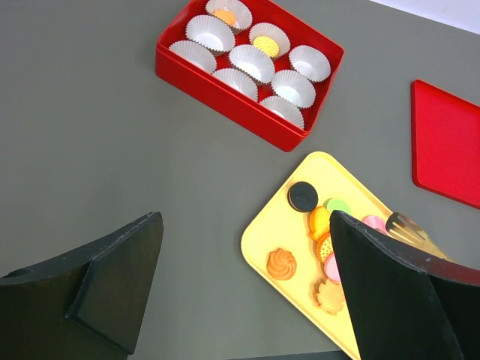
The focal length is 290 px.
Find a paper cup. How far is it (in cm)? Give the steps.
Location: (290, 85)
Opposite edges: (274, 76), (314, 99)
Apparent size = sqrt((314 - 274)^2 + (99 - 76)^2) = 46 px
Physical size: about 7.5 cm
Depth = focal length * physical size / apparent size = 290 * 7.5 / 46 = 47.3 cm
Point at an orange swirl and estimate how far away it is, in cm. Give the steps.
Location: (282, 262)
Opposite edges: (277, 279), (286, 250)
Apparent size = sqrt((286 - 277)^2 + (279 - 250)^2) = 30 px
Physical size: about 3.9 cm
Depth = focal length * physical size / apparent size = 290 * 3.9 / 30 = 37.7 cm
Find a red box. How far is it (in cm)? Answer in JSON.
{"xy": [174, 69], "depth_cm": 40.9}
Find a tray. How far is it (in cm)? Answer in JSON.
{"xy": [445, 120], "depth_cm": 60.6}
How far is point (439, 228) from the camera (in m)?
0.506
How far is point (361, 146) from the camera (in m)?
0.513
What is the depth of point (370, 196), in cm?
47.0
